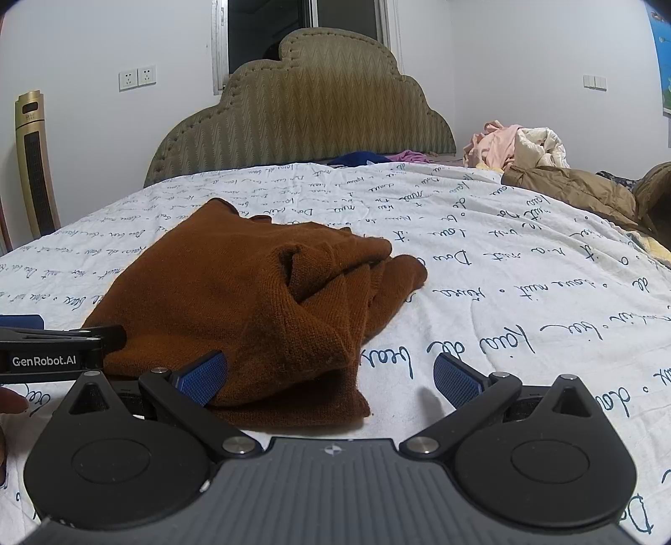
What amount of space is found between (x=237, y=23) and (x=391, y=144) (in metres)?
1.16

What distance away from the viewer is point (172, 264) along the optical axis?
0.21m

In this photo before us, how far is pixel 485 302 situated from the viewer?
0.21 metres

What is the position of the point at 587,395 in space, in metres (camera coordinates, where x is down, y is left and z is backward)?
(0.033, -0.074, -0.062)

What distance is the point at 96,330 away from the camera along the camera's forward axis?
0.14 m

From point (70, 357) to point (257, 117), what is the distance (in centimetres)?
143.1

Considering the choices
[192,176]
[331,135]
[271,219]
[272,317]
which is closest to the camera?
[272,317]

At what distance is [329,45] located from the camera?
1.32 m

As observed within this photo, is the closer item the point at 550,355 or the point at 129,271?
the point at 550,355

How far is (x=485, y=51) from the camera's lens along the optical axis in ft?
5.28

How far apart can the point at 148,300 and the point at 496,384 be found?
0.20 metres

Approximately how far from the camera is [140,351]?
14.1 centimetres

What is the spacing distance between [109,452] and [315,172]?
71.4 centimetres

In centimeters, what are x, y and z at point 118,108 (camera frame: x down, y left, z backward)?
(-73.0, 90.3, -94.3)

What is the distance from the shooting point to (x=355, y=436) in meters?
0.12

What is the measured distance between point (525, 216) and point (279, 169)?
1.892 ft

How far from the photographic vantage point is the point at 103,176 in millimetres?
1020

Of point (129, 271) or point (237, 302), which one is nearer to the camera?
point (237, 302)

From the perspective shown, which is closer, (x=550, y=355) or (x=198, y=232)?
(x=550, y=355)

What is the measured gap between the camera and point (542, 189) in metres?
0.46

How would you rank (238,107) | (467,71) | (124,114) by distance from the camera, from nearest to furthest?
(124,114), (238,107), (467,71)

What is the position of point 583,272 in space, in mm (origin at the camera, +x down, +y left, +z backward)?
(-8, -250, -235)

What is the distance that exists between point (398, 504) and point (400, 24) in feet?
7.61
